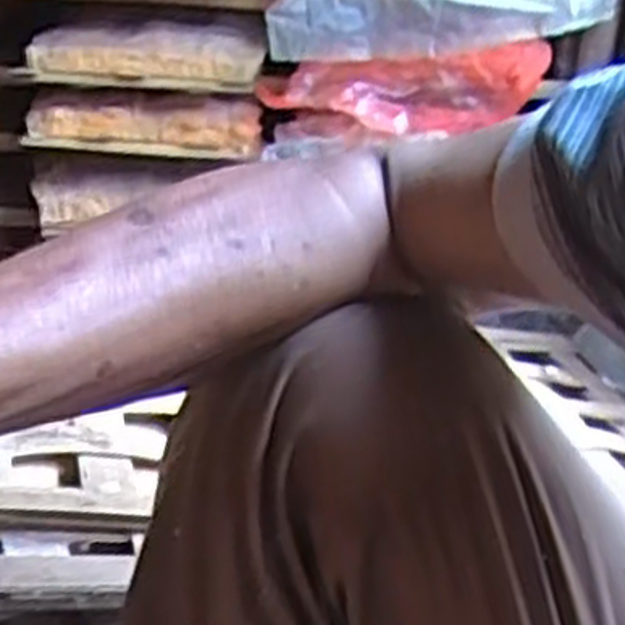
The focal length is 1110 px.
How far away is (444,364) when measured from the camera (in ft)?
1.266

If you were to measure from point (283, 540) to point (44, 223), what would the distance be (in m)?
0.809

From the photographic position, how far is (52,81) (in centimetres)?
108.0

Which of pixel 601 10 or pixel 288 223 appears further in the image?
pixel 601 10

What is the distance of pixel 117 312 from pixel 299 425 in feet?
0.259

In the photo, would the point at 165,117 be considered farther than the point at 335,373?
Yes

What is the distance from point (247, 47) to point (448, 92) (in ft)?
0.656

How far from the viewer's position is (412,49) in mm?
1056

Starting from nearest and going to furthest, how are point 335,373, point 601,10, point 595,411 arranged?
point 335,373
point 595,411
point 601,10

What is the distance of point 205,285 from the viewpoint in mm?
359

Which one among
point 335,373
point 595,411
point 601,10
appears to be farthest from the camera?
point 601,10

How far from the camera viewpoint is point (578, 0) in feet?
3.366

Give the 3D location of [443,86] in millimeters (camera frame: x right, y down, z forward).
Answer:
(127, -219, 1075)

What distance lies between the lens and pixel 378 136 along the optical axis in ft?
3.541

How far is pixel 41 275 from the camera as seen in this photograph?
33.1 centimetres

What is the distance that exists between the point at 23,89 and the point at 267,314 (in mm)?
775

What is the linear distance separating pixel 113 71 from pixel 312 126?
0.196 meters

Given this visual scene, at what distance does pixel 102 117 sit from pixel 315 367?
745 millimetres

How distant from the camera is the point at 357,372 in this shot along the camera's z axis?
1.243ft

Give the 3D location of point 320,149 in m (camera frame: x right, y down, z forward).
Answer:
(0.008, -0.156, 1.063)

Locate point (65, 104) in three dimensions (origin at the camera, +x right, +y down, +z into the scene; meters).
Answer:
(-0.232, -0.196, 1.059)

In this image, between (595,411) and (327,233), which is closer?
(327,233)

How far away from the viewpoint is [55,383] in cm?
32.2
